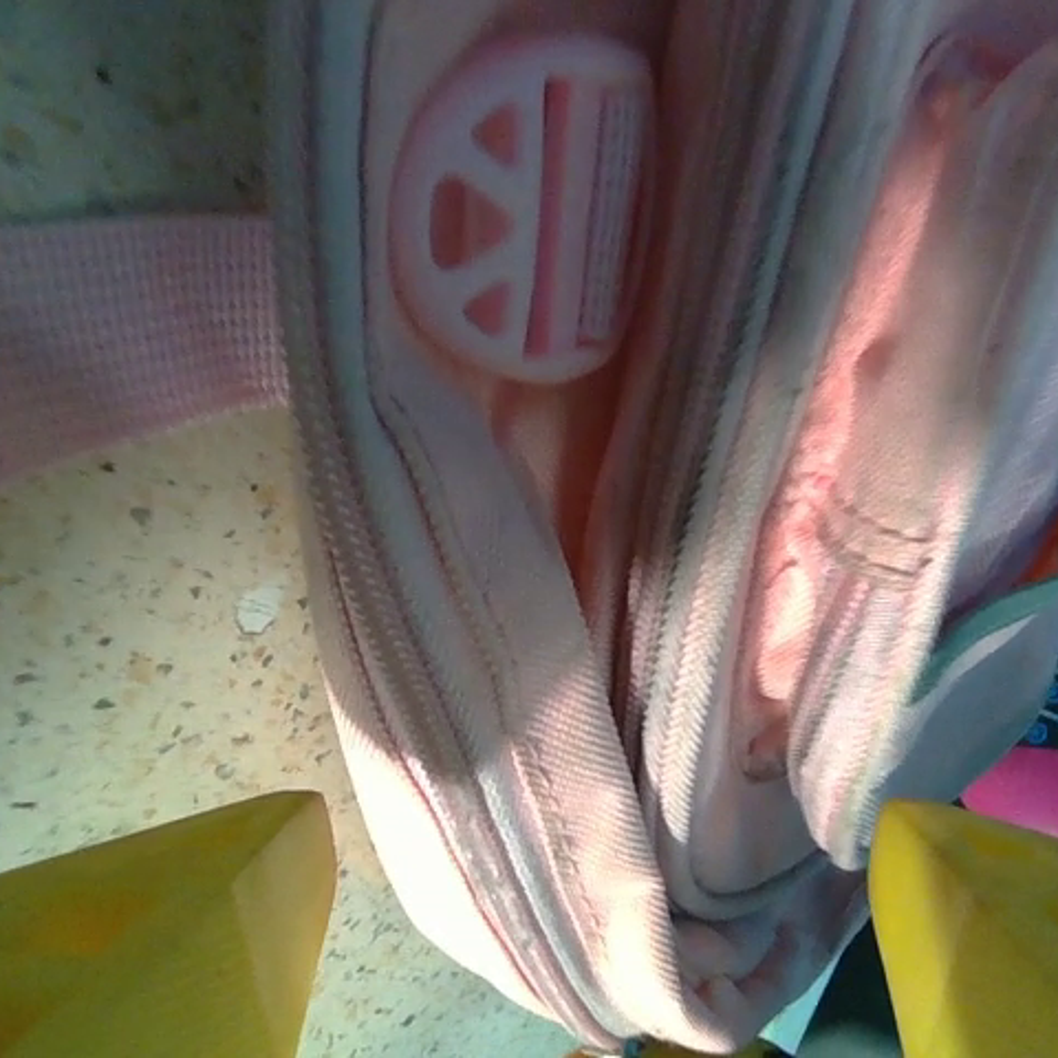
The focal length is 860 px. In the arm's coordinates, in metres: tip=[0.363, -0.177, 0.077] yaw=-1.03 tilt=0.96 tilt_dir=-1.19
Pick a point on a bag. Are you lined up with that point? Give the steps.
Bag: at (717, 347)
Going straight down, the gripper lands at: (506, 784)
Gap right in the picture ≈ 0.033 m
Gap up in the picture ≈ 0.044 m
Picture right, in the arm's axes = (cos(yaw), sin(yaw)) = (cos(-1.03), sin(-1.03)) = (0.515, -0.857)
Picture up, in the arm's axes = (-sin(yaw), cos(yaw)) = (0.857, 0.515)
Move = gap right × picture right + gap up × picture up = 0.033 × (0.515, -0.857) + 0.044 × (0.857, 0.515) = (0.055, -0.006) m
Goal = tip + move = (0.363, -0.177) + (0.055, -0.006) = (0.418, -0.183) m
Distance to move = √(0.055² + (-0.006)²) = 0.055 m
Lined up (within 0.02 m)? 0.055 ≥ 0.02, so no
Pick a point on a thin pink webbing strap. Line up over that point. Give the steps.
Thin pink webbing strap: at (47, 342)
Going straight down, the gripper lands at: (506, 784)
Gap right in the picture ≈ -0.012 m
Gap up in the picture ≈ 0.047 m
Picture right, in the arm's axes = (cos(yaw), sin(yaw)) = (cos(-1.03), sin(-1.03)) = (0.515, -0.857)
Picture up, in the arm's axes = (-sin(yaw), cos(yaw)) = (0.857, 0.515)
Move = gap right × picture right + gap up × picture up = -0.012 × (0.515, -0.857) + 0.047 × (0.857, 0.515) = (0.034, 0.034) m
Goal = tip + move = (0.363, -0.177) + (0.034, 0.034) = (0.397, -0.143) m
Distance to move = √(0.034² + 0.034²) = 0.048 m
Lined up before moving (within 0.02 m)? 0.048 ≥ 0.02, so no
